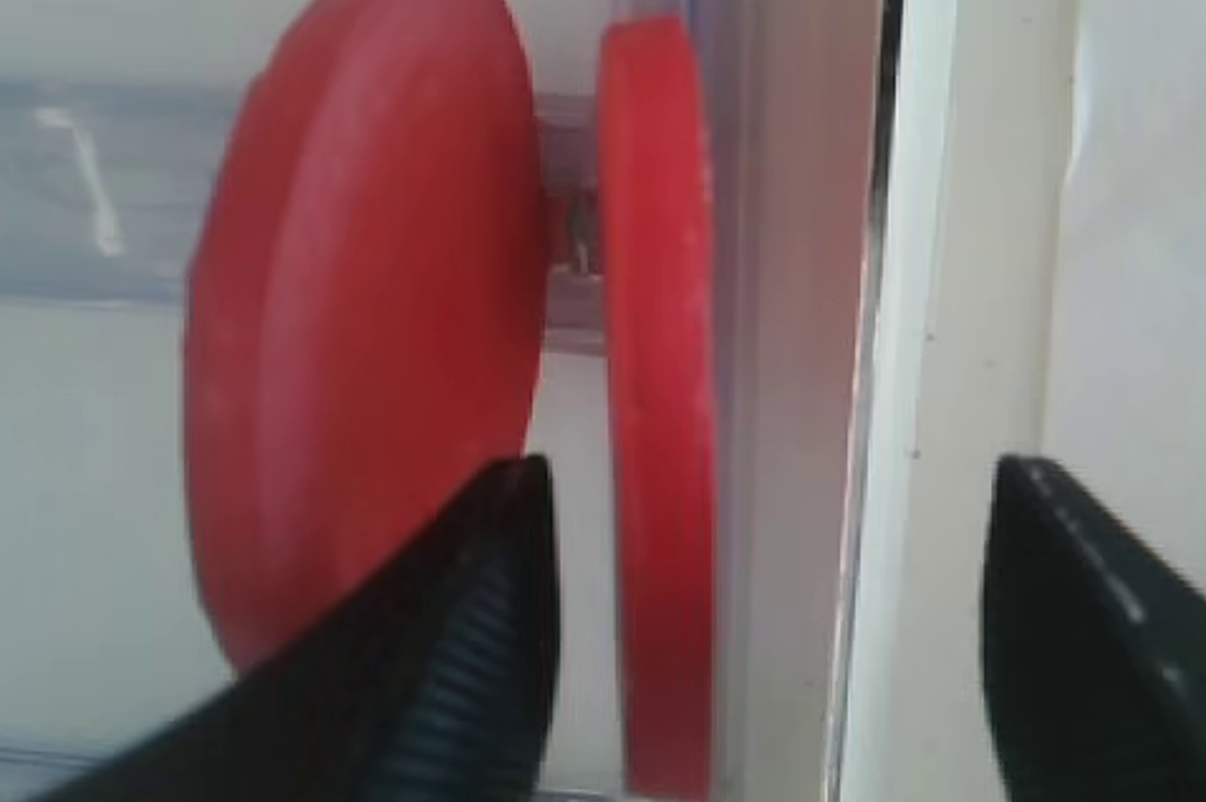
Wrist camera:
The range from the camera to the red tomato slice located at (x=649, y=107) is 10.7 centimetres.
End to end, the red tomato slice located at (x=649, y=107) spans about 7.2 centimetres.
